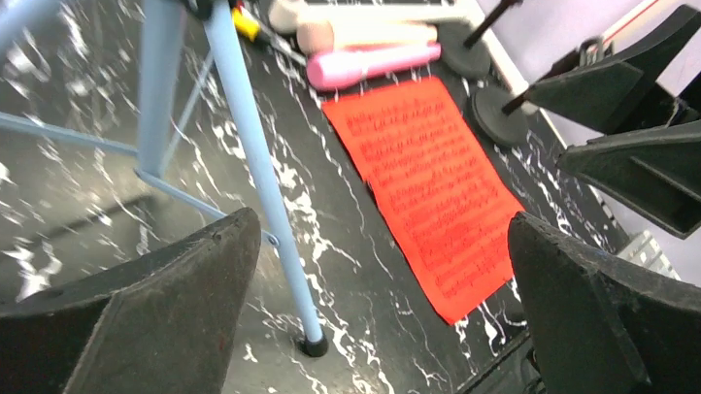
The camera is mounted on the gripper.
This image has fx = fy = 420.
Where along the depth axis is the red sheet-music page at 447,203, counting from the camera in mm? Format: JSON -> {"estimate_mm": 535}
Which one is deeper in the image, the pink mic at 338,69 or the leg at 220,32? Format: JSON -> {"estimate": "pink mic"}
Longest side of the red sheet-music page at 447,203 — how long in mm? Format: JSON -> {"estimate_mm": 297}
